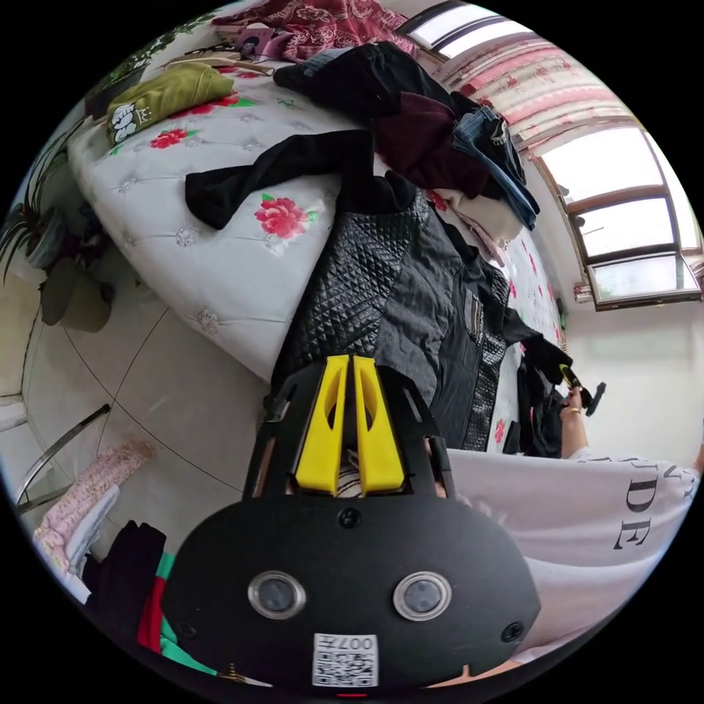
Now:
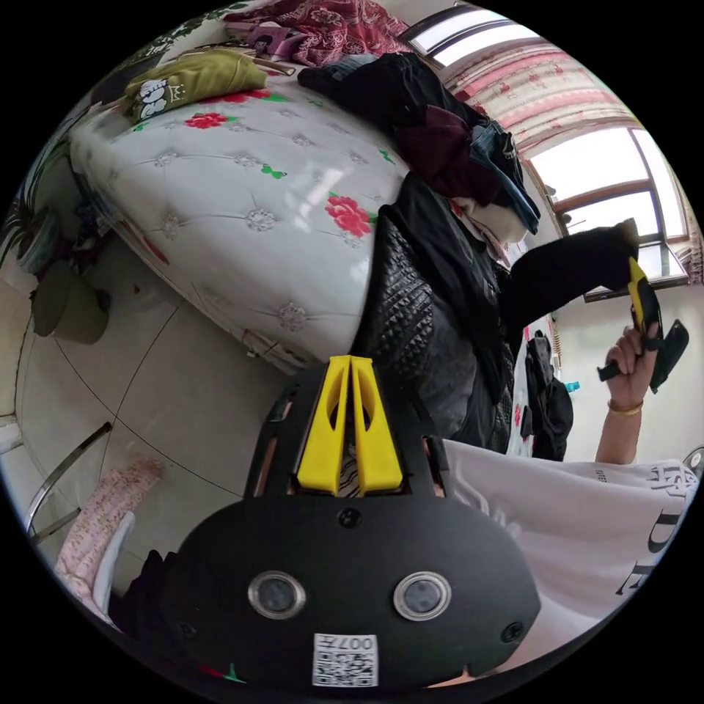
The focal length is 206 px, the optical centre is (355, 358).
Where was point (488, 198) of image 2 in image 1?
[476, 189]
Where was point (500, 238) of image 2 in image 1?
[492, 235]
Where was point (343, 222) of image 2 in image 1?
[271, 225]
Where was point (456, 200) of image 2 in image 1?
[438, 192]
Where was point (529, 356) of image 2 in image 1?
[522, 366]
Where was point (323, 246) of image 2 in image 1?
[242, 253]
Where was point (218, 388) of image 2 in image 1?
[207, 378]
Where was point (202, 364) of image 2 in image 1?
[193, 355]
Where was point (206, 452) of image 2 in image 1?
[193, 438]
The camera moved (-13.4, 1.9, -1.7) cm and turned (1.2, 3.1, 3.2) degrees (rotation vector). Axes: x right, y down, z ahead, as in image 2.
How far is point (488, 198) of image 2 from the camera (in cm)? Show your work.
In image 1: (476, 189)
Lens distortion: too large to triangulate
Depth ~ 45.5 cm
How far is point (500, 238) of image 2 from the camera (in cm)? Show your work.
In image 1: (492, 235)
Lens distortion: too large to triangulate
Depth ~ 57.5 cm
